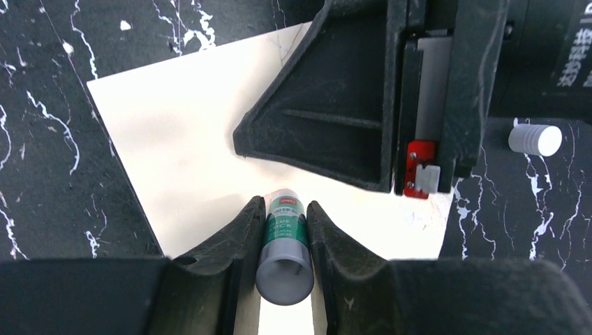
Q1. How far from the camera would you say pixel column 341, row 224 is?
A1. 7.4 inches.

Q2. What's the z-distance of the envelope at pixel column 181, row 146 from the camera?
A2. 6.1 inches.

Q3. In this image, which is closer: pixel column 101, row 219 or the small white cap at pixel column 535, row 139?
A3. Pixel column 101, row 219.

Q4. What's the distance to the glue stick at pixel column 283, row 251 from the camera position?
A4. 4.1 inches.

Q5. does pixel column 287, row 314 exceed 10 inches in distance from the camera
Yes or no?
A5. No.

